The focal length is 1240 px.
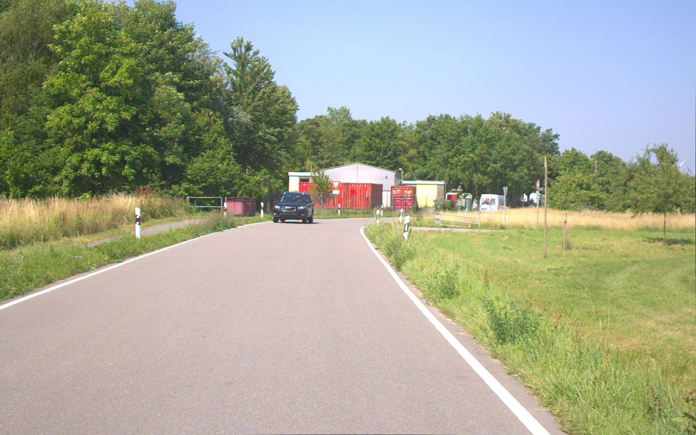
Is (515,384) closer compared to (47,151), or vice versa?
(515,384)

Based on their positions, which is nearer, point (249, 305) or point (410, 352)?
point (410, 352)

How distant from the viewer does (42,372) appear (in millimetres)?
10430

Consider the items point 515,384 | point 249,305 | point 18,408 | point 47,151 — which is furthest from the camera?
point 47,151

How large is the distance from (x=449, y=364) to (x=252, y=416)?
3349 millimetres

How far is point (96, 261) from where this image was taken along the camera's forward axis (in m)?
24.6

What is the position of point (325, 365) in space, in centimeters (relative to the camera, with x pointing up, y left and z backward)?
(-134, 18, -1101)

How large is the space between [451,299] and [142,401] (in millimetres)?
9084

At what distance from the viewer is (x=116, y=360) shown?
11.2 metres

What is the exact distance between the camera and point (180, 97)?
77.6m

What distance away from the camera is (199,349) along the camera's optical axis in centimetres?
1194

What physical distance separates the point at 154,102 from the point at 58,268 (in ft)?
187

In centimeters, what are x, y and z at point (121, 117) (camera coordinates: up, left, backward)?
(566, 1331, -7368)

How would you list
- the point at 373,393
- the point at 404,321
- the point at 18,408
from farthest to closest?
the point at 404,321 → the point at 373,393 → the point at 18,408

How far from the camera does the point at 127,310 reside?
16.1 metres

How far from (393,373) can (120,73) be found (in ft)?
215

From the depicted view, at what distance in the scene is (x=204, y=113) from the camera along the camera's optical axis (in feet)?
261

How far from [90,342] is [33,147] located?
6241cm

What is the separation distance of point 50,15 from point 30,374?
7142 cm

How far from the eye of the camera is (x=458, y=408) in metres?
9.09

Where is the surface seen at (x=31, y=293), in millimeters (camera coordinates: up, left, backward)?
(-1187, 4662, -18416)

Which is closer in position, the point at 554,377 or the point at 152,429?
the point at 152,429

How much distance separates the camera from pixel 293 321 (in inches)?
583
